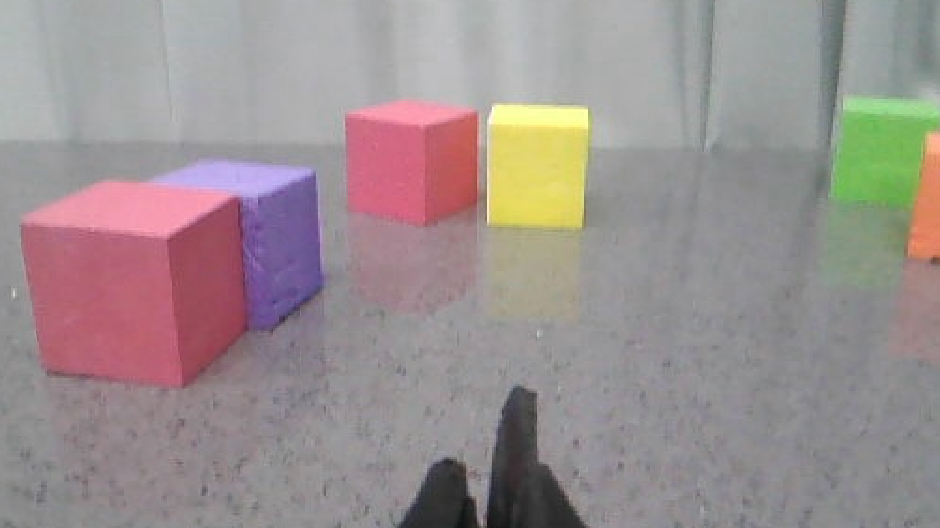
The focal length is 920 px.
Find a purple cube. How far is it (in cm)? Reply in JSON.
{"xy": [279, 193], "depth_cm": 40.5}
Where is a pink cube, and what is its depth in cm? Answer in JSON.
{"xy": [133, 266], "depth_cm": 34.0}
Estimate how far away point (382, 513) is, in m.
0.283
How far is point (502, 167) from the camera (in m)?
0.551
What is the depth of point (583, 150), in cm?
54.3
